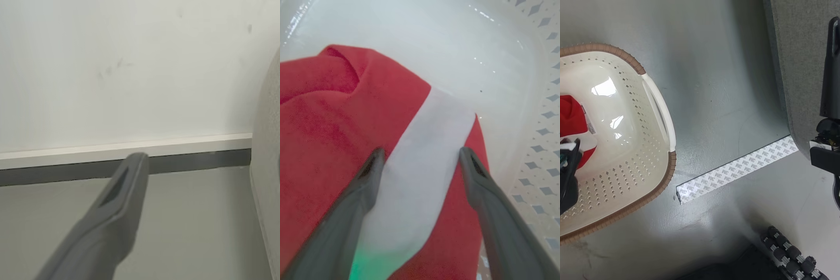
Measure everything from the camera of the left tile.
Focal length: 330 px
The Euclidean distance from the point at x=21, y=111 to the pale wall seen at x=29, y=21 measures five inches.
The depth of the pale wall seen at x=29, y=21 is seventeen inches.
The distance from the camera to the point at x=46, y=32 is eighteen inches.
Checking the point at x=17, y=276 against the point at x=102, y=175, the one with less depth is the point at x=17, y=276.
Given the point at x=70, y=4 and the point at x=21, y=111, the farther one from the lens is the point at x=21, y=111.
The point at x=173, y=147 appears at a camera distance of twenty-one inches.
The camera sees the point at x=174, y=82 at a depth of eighteen inches.
